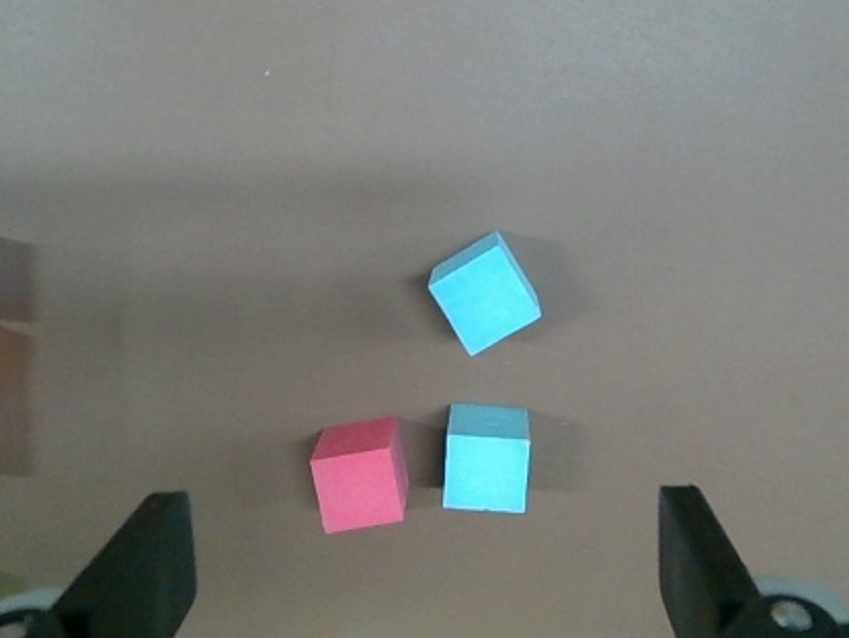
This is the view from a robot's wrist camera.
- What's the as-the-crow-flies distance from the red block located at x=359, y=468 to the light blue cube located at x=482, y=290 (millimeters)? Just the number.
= 163
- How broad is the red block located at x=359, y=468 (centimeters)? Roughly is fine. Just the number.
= 7
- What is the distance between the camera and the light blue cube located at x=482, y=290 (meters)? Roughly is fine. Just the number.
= 0.56
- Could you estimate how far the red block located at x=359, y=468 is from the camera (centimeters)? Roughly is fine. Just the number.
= 58
